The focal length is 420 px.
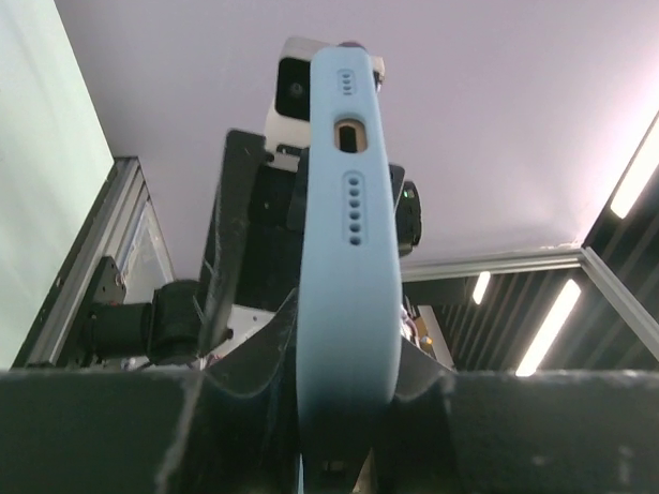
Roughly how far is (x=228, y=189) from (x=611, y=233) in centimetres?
263.3

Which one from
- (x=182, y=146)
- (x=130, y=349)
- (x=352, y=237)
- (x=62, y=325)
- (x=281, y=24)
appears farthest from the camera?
(x=182, y=146)

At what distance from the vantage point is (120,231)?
1.922ft

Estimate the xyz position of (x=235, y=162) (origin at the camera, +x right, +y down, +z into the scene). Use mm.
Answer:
(-53, -47, 235)

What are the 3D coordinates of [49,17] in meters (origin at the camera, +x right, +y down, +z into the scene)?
(-0.298, -0.244, 0.445)

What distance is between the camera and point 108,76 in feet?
1.911

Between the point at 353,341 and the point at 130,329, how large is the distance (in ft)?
1.513

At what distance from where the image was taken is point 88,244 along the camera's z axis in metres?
0.492

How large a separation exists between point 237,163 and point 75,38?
474 mm

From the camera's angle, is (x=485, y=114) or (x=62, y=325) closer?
(x=62, y=325)

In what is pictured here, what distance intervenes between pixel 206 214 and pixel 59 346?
15.61 inches

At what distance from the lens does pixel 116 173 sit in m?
0.632

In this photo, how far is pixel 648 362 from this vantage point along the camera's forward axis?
2172 mm

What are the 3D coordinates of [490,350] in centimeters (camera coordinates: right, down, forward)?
(146.9, 95.0, 379.4)

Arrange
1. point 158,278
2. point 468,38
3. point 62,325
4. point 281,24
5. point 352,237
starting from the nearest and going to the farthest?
point 352,237
point 62,325
point 281,24
point 468,38
point 158,278

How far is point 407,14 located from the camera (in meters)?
0.582

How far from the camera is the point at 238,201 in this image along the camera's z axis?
22.3 centimetres

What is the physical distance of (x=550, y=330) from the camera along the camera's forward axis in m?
2.872

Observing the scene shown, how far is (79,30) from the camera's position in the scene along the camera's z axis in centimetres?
53.8

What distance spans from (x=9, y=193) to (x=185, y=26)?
32.8cm

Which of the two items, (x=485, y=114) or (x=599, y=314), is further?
(x=599, y=314)

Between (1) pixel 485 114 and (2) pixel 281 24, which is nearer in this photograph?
(2) pixel 281 24

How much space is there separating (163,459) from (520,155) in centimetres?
84.9
